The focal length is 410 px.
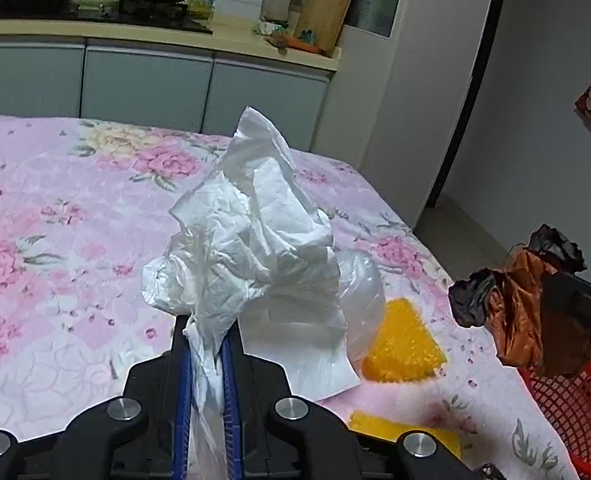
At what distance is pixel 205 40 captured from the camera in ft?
3.40

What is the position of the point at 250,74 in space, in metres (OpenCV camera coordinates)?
(-0.116, -0.481, 1.136)

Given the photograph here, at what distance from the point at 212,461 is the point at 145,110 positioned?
1.13m

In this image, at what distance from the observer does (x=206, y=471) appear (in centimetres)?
10.8

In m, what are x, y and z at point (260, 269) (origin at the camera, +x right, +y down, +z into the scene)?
(-0.009, 0.008, 0.112)

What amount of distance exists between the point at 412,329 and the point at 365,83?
36.63 inches

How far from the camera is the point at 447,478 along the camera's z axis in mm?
59

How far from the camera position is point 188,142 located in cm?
53.2

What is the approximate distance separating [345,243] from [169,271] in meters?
0.33

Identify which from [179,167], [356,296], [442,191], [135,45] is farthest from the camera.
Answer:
[442,191]

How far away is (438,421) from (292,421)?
24.7 centimetres

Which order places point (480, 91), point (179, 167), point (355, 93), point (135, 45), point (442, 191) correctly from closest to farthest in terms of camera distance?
point (179, 167) → point (135, 45) → point (355, 93) → point (480, 91) → point (442, 191)

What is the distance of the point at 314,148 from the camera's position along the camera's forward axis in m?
1.35

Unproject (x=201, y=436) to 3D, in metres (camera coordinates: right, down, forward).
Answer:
(-0.025, 0.058, 0.109)

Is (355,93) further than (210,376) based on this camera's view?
Yes

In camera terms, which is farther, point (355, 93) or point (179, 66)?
point (355, 93)

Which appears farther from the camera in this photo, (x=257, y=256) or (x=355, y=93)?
(x=355, y=93)

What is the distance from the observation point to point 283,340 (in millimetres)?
130

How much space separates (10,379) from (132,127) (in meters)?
0.42

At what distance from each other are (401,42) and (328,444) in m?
1.08

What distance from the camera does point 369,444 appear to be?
7.2cm

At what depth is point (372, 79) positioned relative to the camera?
106.3 centimetres

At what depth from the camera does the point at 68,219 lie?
1.085ft
